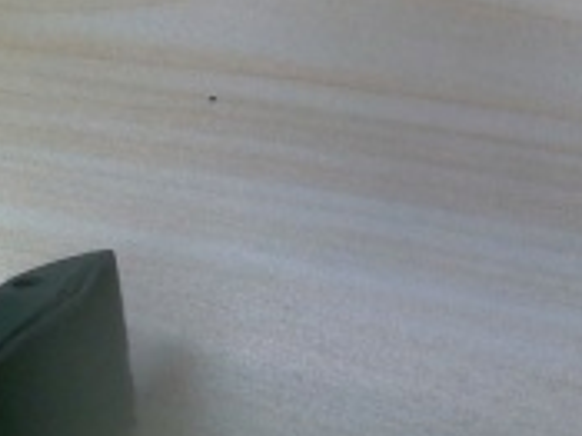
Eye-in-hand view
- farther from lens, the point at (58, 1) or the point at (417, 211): The point at (58, 1)
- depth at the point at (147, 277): 12.3 centimeters
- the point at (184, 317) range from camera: 11.8 centimeters
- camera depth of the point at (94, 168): 13.4 centimeters
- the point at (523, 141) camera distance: 12.2 centimeters
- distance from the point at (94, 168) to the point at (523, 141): 7.5 centimeters
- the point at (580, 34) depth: 13.0 centimeters
